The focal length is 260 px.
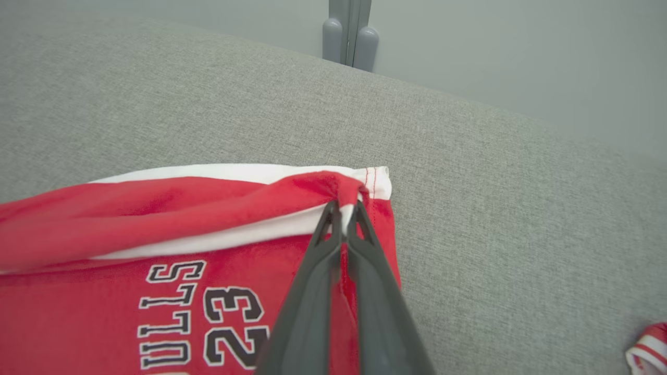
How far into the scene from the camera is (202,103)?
0.198 metres

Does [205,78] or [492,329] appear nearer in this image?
[492,329]

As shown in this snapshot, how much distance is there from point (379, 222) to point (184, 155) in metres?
0.137

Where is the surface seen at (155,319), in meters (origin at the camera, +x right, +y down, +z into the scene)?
(-0.082, 0.061, 0.117)

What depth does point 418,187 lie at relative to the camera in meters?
0.178

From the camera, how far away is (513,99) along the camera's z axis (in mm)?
473

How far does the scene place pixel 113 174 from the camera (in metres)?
0.164

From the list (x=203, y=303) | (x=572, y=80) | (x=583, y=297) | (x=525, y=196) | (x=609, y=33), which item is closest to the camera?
(x=203, y=303)

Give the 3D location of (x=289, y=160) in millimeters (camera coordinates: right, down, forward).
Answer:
(-30, -18, 178)

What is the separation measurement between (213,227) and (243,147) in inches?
2.82

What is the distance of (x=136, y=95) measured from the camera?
0.198 m

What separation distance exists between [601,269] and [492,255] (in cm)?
7.9

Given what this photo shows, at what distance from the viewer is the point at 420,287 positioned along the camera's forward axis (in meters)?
0.147

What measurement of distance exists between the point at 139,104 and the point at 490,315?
27.8 cm

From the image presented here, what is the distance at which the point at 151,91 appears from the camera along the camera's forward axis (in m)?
0.201

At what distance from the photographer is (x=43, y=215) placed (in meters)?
0.135

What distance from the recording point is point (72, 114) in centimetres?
18.5

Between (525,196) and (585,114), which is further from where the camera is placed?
(585,114)

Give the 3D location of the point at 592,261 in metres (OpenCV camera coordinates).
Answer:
(0.172, 0.050, 0.164)

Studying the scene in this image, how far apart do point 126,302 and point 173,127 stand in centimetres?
12.0

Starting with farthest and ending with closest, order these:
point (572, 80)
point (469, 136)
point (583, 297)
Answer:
point (572, 80) → point (469, 136) → point (583, 297)

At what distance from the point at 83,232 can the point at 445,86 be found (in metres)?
0.557

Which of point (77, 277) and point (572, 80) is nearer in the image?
point (77, 277)
